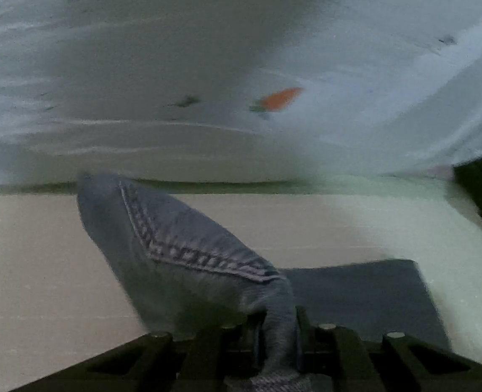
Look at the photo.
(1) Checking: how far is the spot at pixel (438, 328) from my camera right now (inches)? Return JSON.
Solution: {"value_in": 11.5}
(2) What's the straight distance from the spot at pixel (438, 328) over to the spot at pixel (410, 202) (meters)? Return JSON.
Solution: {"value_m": 0.307}
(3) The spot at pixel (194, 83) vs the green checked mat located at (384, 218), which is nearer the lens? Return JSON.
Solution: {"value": "spot at pixel (194, 83)"}
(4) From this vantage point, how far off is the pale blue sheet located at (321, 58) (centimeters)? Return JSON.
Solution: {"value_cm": 39.9}
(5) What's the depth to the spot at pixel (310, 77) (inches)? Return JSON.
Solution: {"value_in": 16.6}
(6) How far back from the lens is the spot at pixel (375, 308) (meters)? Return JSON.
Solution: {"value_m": 0.313}
